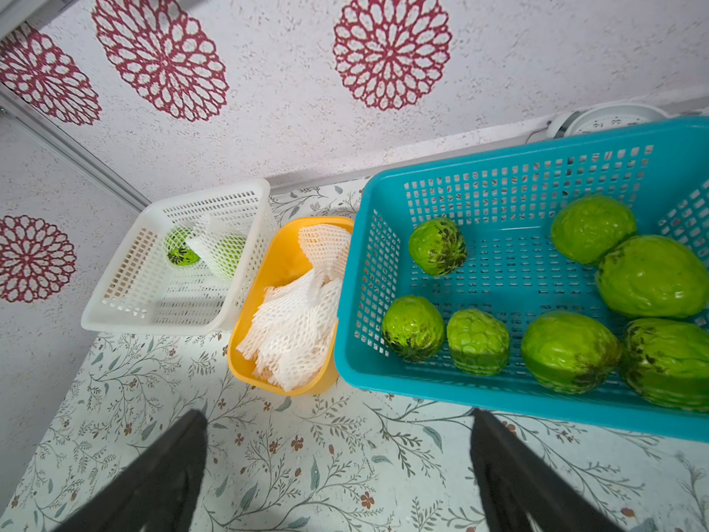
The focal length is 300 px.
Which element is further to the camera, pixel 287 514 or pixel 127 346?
pixel 127 346

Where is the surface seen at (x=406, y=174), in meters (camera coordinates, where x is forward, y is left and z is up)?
(0.393, -0.067, 0.112)

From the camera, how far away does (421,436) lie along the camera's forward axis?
342mm

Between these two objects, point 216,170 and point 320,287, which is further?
point 216,170

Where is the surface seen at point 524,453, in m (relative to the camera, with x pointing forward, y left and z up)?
(0.078, -0.042, -0.044)

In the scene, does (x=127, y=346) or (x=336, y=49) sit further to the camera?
(x=127, y=346)

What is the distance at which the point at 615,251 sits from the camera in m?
0.290

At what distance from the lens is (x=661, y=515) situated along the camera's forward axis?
0.261 m

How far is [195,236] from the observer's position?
19.10 inches

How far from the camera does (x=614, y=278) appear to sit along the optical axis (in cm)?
28.1

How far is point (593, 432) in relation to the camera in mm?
299

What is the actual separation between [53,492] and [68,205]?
21.56 inches

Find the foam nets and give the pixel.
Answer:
(294, 321)

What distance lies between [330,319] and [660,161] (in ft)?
1.207

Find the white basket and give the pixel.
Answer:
(111, 317)

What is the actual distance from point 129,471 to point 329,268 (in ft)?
1.106

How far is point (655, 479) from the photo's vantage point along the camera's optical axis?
10.72 inches

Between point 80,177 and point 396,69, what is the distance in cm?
77.1

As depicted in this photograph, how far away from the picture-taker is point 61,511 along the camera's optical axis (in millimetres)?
457

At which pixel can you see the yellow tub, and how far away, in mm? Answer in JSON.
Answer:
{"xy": [286, 257], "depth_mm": 506}
